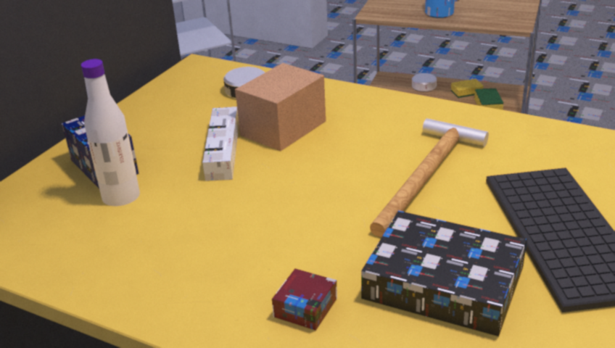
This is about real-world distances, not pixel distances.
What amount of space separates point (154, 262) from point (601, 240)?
0.621 meters

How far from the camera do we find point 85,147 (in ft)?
3.949

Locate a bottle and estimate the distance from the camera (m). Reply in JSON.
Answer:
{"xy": [108, 140], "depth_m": 1.125}

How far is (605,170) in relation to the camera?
120.5 centimetres

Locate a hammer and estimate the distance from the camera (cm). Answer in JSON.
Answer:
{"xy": [427, 167], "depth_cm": 119.6}

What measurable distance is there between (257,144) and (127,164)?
25.4 centimetres

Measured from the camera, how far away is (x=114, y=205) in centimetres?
118.8

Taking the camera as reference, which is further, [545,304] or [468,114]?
[468,114]

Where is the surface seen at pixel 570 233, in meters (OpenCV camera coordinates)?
(0.366, 0.082, 1.052)

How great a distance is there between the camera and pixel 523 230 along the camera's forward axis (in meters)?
1.064

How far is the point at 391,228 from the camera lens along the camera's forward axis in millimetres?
1026

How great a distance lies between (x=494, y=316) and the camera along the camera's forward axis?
899mm

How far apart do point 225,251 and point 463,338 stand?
0.357 meters

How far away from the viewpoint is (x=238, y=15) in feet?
12.815

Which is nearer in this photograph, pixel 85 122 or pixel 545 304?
pixel 545 304

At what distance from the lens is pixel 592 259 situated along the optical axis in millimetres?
1000

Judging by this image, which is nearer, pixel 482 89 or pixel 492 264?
pixel 492 264

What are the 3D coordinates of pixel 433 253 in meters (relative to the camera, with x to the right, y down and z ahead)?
(0.163, 0.103, 0.976)

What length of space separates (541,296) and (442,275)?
139 mm
